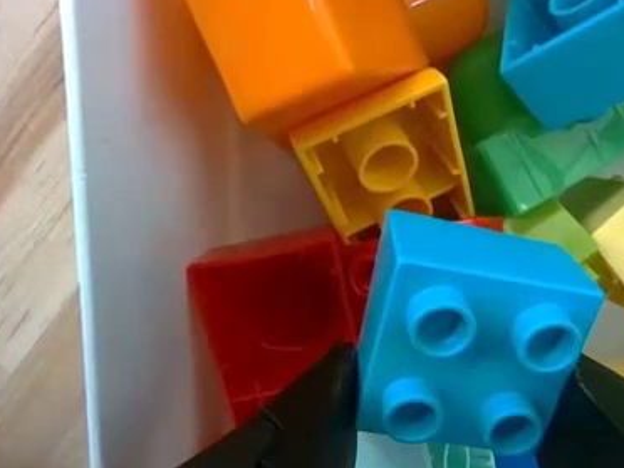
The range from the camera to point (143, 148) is 9 centimetres.
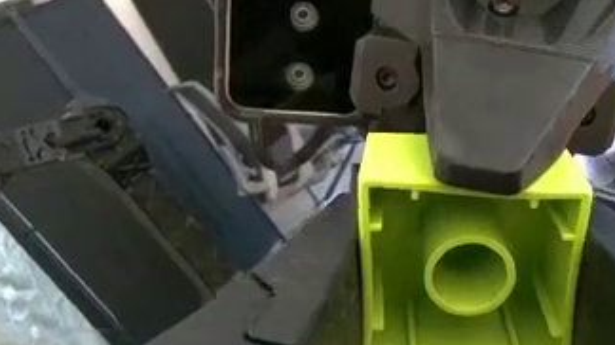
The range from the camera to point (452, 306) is 9 centimetres.
